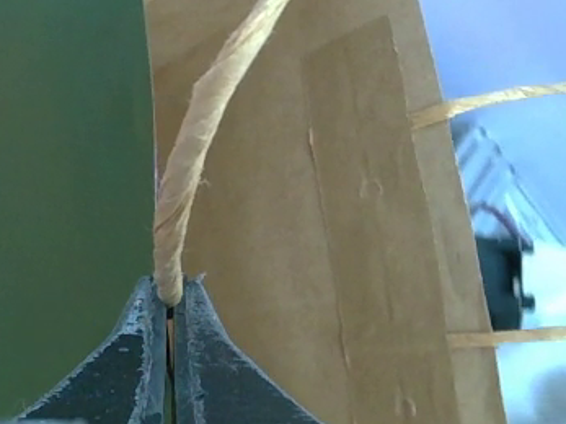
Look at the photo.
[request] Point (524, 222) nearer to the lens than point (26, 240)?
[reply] No.
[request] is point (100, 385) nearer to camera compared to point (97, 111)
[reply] Yes.
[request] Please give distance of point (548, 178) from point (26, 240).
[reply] Approx. 80.7 centimeters.
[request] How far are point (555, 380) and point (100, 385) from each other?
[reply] Approx. 83.1 centimeters.
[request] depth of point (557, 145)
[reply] Approx. 86.6 centimeters.
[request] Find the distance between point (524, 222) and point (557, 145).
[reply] Approx. 9.9 centimeters.
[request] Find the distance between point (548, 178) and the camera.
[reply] Approx. 89.9 centimeters.
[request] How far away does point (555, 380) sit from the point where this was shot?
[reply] Approx. 83.3 centimeters.
